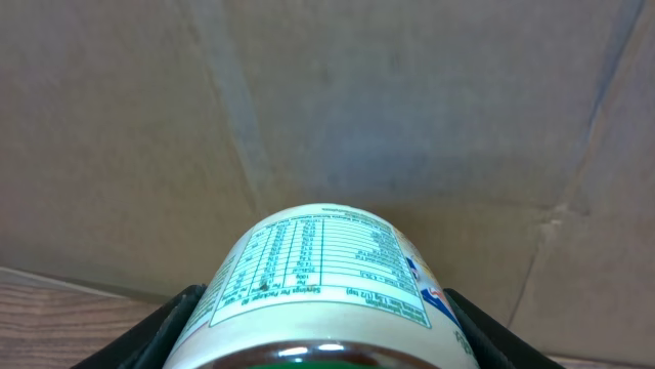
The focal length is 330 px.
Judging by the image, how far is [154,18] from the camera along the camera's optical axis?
12.8 cm

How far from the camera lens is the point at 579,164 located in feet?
0.421

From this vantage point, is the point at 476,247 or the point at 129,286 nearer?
the point at 476,247

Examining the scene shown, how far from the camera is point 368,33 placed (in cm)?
11.4

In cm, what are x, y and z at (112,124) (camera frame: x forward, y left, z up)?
(17.0, 11.0, 3.0)

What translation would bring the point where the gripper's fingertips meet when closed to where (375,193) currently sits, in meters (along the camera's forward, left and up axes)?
(0.065, -0.024, 0.030)

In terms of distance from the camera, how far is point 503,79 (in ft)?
0.376

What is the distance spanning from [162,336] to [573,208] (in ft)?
0.525

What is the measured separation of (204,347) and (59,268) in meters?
0.340

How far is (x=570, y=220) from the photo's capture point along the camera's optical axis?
146 millimetres

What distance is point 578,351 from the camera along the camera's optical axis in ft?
0.671

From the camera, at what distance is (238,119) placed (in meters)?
0.150

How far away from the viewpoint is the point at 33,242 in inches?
11.29

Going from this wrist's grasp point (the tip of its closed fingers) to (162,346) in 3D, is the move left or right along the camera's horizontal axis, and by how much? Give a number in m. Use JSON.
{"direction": "left", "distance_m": 0.033}

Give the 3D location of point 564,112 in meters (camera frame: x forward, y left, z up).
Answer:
(0.117, -0.085, 0.025)

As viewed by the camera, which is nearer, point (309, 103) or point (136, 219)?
point (309, 103)

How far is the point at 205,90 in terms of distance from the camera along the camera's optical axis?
0.144 metres

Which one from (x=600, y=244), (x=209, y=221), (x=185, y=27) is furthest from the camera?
(x=209, y=221)

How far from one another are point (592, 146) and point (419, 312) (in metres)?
0.104

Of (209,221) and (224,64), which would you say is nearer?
(224,64)

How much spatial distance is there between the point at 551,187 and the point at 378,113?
0.259ft

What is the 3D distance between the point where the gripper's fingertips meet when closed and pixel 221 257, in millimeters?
152

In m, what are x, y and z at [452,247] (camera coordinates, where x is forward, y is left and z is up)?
(0.172, -0.067, -0.034)

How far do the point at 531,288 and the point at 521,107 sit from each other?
0.112 metres

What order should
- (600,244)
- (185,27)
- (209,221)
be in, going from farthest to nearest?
1. (209,221)
2. (600,244)
3. (185,27)

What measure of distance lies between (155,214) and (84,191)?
0.165 ft

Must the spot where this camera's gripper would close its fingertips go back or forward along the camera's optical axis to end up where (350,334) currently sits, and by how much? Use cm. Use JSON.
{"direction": "back", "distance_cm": 3.4}
